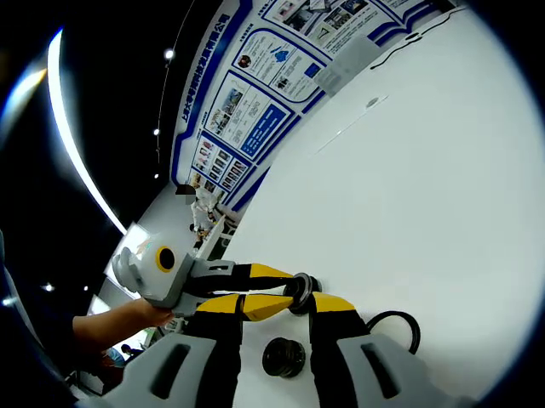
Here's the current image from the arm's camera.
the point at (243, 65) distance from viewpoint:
65.1 inches.
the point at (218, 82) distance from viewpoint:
75.0 inches.
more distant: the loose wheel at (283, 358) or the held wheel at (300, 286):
The held wheel.
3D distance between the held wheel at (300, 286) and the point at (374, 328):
3.4 inches.
